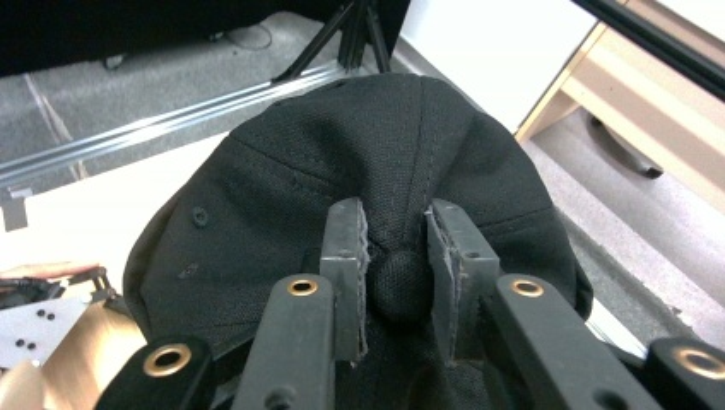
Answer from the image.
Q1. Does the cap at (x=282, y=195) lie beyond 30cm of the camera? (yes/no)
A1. no

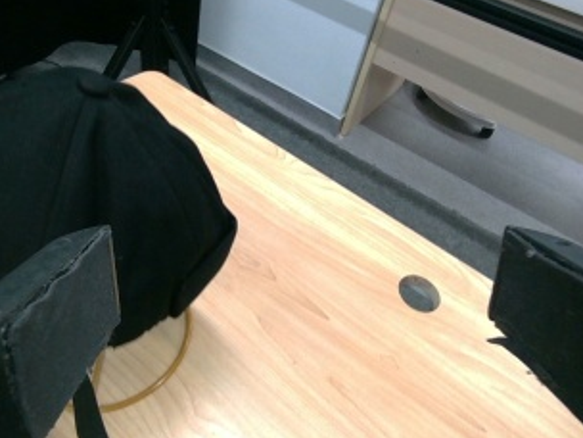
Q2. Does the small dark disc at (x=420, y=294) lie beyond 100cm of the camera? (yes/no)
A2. no

